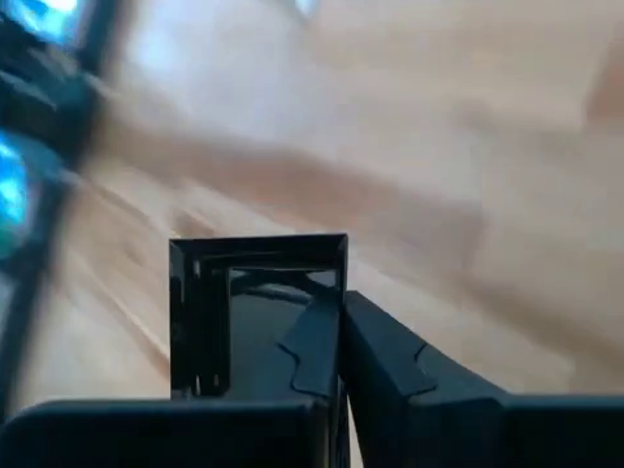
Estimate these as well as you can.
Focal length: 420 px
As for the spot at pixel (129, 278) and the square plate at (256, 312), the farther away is the spot at pixel (129, 278).
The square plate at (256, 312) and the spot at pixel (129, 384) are 282 mm apart.
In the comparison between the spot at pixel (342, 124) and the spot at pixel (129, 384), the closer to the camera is the spot at pixel (342, 124).
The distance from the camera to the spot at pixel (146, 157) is 369 mm.
